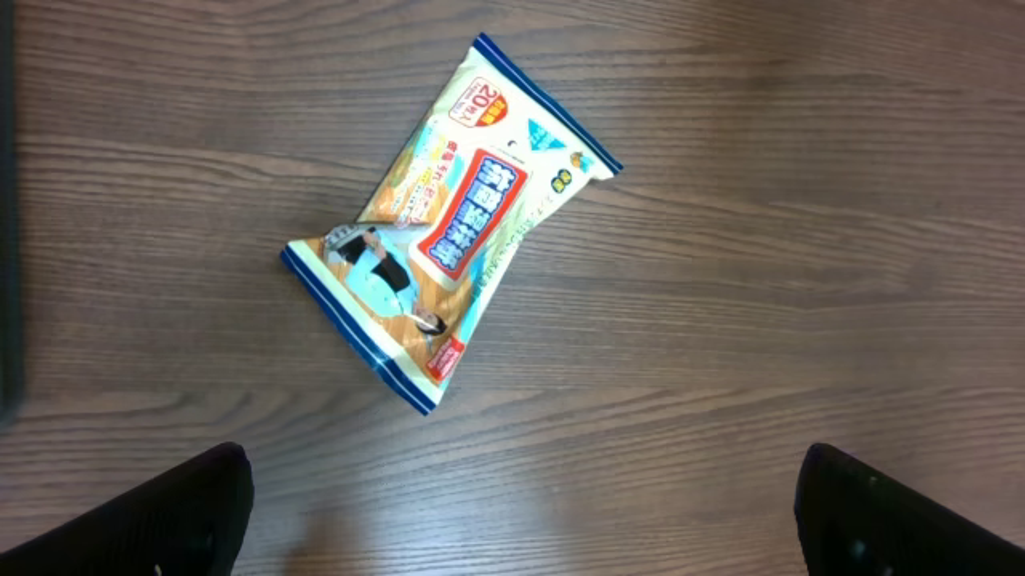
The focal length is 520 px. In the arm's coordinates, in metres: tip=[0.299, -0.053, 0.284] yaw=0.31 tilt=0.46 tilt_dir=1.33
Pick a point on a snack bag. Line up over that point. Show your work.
Snack bag: pixel (449, 224)
Where the gripper would land: (416, 318)
Gap right in the image ≈ 0.023 m
Gap up in the image ≈ 0.060 m
Image right, in the arm's axes = (cos(yaw), sin(yaw)) = (cos(0.31), sin(0.31)) = (0.952, 0.305)
Image up, in the arm's axes = (-sin(yaw), cos(yaw)) = (-0.305, 0.952)
Move = gap right × image right + gap up × image up = 0.023 × (0.952, 0.305) + 0.060 × (-0.305, 0.952) = (0.004, 0.064) m
Target = tip + move = (0.299, -0.053) + (0.004, 0.064) = (0.303, 0.011) m
Distance to move = √(0.004² + 0.064²) = 0.064 m
Already lined up (within 0.02 m)? 0.064 ≥ 0.02, so no
